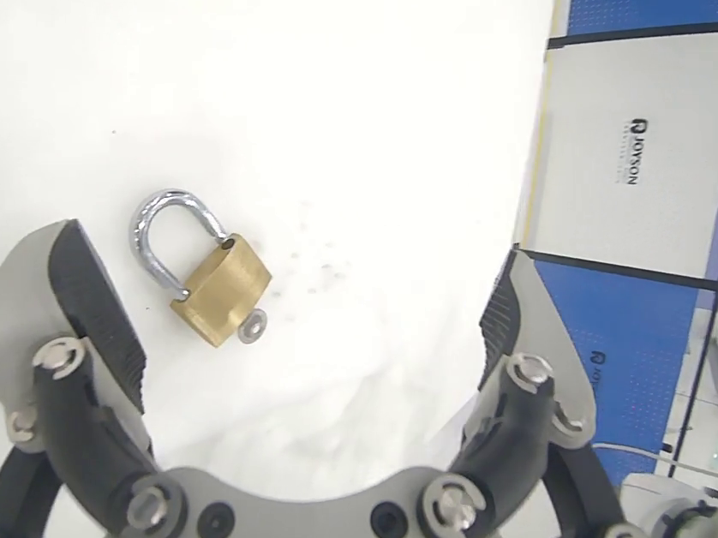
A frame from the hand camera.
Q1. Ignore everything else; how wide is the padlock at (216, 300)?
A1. 4.1 cm

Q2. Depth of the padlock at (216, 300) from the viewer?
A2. 18.6 cm

